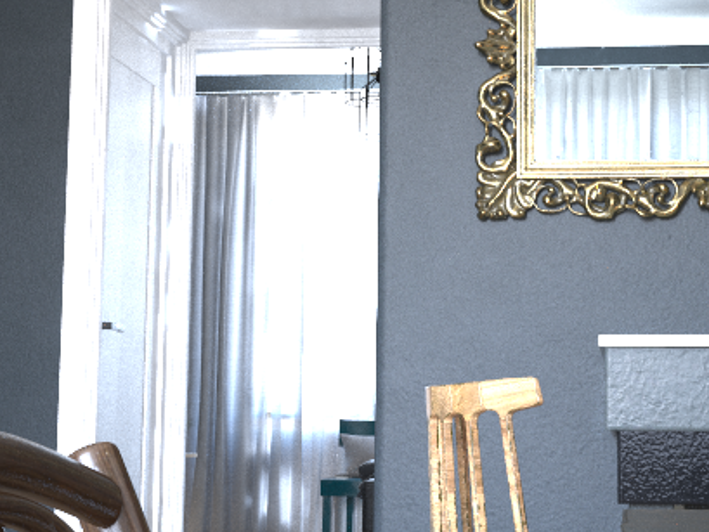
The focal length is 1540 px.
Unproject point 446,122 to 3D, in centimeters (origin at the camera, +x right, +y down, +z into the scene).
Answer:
(21, -32, 345)

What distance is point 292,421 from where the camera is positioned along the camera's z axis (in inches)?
364

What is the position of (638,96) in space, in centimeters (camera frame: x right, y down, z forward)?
(63, -38, 336)

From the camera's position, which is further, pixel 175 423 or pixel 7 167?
pixel 175 423

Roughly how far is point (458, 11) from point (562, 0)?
0.24 meters

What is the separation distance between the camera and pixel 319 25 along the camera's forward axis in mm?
5587

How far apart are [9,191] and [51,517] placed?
4289 millimetres

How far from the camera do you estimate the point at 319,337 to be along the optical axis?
9.21 m

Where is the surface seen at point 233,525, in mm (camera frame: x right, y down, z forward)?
(-714, 1542, 9228)

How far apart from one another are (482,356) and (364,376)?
578cm

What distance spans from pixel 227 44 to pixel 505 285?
2.62 m

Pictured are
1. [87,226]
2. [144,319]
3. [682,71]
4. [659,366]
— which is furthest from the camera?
[144,319]

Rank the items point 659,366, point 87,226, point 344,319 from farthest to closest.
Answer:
point 344,319, point 87,226, point 659,366

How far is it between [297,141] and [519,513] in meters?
8.44

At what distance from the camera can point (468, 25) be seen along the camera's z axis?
11.4 ft

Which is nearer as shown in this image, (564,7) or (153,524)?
(564,7)

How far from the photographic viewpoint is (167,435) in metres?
5.59

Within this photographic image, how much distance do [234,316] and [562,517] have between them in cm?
619

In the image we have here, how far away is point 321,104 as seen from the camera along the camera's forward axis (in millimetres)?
9345

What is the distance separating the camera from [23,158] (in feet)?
15.8

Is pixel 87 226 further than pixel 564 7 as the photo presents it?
Yes

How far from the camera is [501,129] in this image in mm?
3387

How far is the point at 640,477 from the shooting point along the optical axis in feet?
8.94
